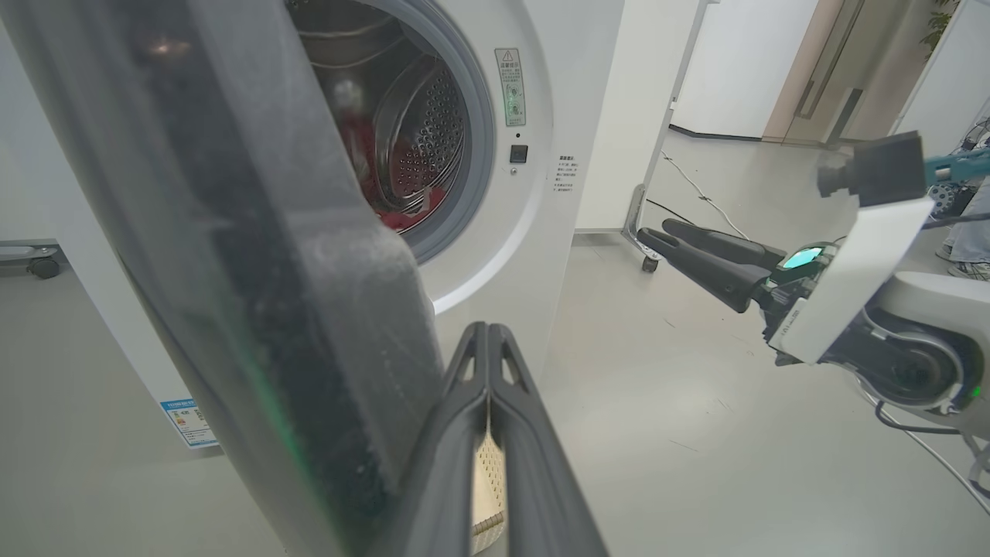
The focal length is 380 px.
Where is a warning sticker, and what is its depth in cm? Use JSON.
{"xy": [506, 55], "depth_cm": 37.6}
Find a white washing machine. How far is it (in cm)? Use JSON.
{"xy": [462, 80], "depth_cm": 37.3}
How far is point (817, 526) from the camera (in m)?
0.552
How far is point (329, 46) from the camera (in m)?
0.580
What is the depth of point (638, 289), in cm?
103.6
